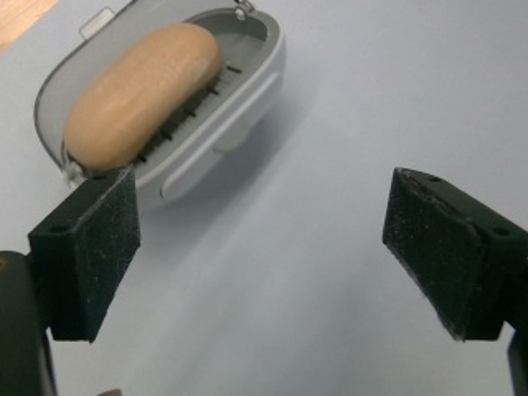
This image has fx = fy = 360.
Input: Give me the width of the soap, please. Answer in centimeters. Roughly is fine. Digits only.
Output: 4
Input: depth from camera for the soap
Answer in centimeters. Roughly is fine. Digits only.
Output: 16
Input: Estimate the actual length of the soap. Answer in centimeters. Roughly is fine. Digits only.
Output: 9
